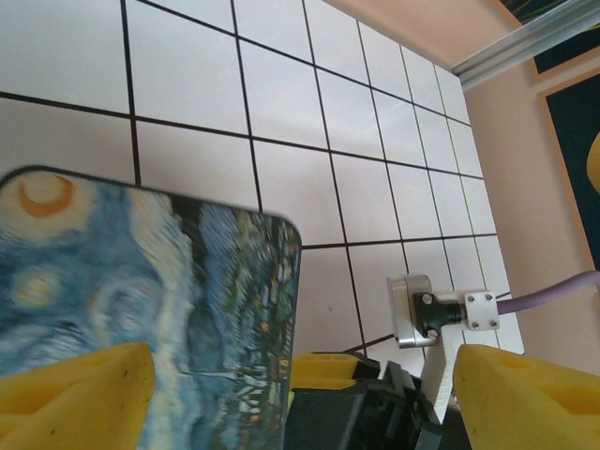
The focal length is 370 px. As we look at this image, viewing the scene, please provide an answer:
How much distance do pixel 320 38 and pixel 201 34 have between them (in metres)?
0.164

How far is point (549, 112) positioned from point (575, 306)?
33.0cm

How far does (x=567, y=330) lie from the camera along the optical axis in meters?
0.609

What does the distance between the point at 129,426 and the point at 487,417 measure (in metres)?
0.079

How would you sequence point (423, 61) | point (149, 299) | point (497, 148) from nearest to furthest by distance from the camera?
point (149, 299) → point (423, 61) → point (497, 148)

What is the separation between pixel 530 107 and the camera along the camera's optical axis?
2.157ft

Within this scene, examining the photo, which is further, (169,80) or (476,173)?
(476,173)

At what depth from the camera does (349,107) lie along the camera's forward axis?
0.432 m

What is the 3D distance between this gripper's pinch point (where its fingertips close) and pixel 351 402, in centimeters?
11.5

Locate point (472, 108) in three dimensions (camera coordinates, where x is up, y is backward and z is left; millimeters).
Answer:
(235, -728, -346)

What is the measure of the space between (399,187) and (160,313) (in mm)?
366

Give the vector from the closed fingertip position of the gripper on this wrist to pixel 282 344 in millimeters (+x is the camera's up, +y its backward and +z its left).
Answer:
(-30, -107, 10)

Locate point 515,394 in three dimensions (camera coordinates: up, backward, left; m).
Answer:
(-0.032, -0.069, -0.041)

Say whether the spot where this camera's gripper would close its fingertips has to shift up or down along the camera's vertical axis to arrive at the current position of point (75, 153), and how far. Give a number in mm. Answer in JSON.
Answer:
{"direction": "up", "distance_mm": 80}

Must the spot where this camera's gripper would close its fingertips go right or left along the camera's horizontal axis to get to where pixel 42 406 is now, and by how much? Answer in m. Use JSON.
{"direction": "left", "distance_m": 0.052}

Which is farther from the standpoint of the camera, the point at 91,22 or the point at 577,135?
the point at 577,135

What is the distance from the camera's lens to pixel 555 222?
2.057ft

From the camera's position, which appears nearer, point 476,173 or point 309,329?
point 309,329

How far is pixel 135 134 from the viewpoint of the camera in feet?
0.845

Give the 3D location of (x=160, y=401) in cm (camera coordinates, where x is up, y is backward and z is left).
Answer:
(-7.6, -15.9, 5.9)

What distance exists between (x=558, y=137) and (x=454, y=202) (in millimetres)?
250

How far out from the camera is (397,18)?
1.804ft

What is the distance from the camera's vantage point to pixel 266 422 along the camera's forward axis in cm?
18.5

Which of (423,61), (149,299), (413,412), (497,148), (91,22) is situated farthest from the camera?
(497,148)

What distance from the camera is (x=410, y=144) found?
0.508 meters

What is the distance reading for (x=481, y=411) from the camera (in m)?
0.081
